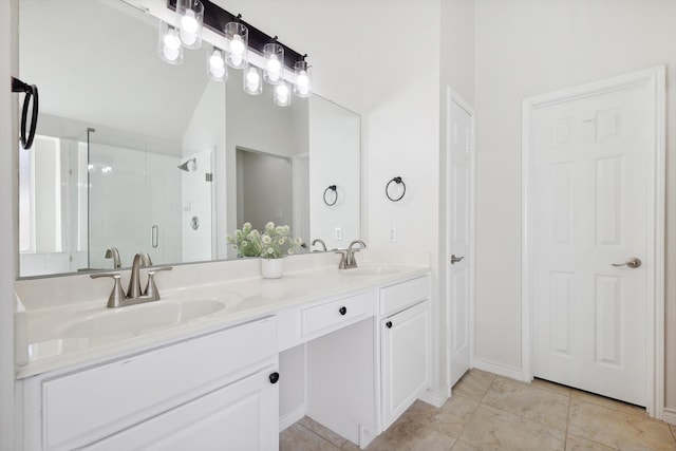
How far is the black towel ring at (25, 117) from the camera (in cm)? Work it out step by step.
Edges: (22, 80), (28, 150)
True size ~ 14.6 cm
Size in the image = sqrt((28 - 22)**2 + (150 - 80)**2) = 70 px
Focal length ~ 310 px
Depth = focal length * true size / size in the image = 310 * 14.6 / 70 = 64.7 cm
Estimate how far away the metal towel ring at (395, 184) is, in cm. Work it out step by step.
Edges: (395, 176), (395, 202)
True size ~ 18.0 cm
Size in the image = 202 - 176 = 26 px
Depth = focal length * true size / size in the image = 310 * 18.0 / 26 = 214.6 cm
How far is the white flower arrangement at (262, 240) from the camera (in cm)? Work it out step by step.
Edges: (228, 244), (303, 241)
True size ~ 38.5 cm
Size in the image = sqrt((303 - 228)**2 + (244 - 241)**2) = 75 px
Depth = focal length * true size / size in the image = 310 * 38.5 / 75 = 159.1 cm
